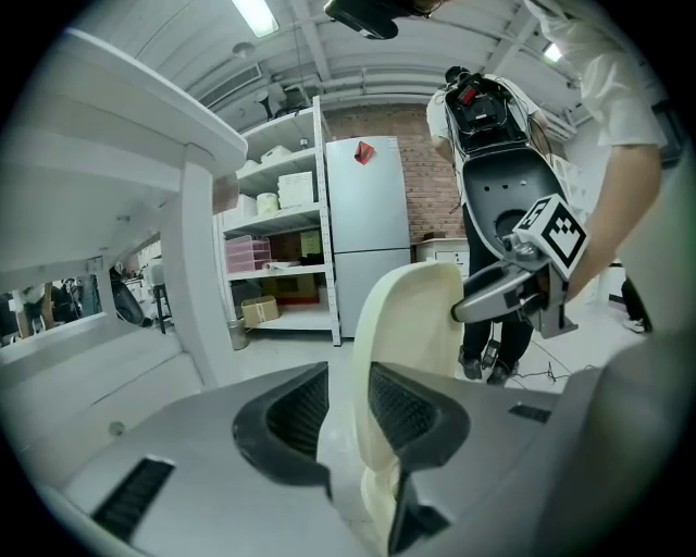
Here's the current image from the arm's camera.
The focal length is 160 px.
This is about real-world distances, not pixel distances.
- Between the spot at pixel column 264, row 185 and the spot at pixel column 193, row 279, how far is it?
- roughly 165 centimeters
- Which is farther away in this picture, the spot at pixel column 343, row 413 or the spot at pixel column 288, row 221?
- The spot at pixel column 288, row 221 sits farther back.
- What's the z-distance of the spot at pixel column 264, row 185 from the camera?
- About 134 centimeters from the camera.
- Please report the distance between the lens and the spot at pixel column 437, row 180.
- About 147 centimeters from the camera.
